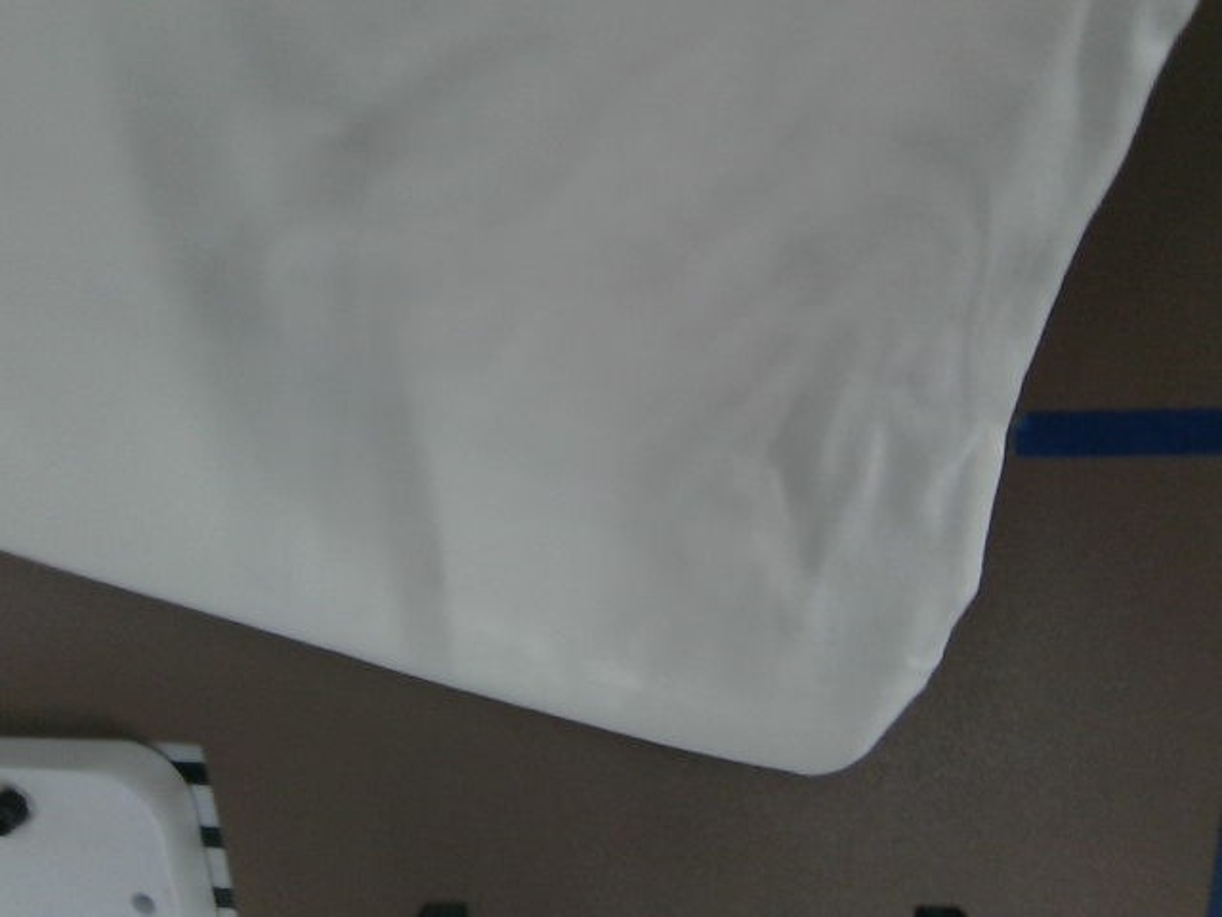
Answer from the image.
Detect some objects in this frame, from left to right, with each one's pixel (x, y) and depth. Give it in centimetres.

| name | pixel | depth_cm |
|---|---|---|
| white cloth | [650, 369] | 20.4 |
| blue tape strip | [1104, 446] | 19.5 |

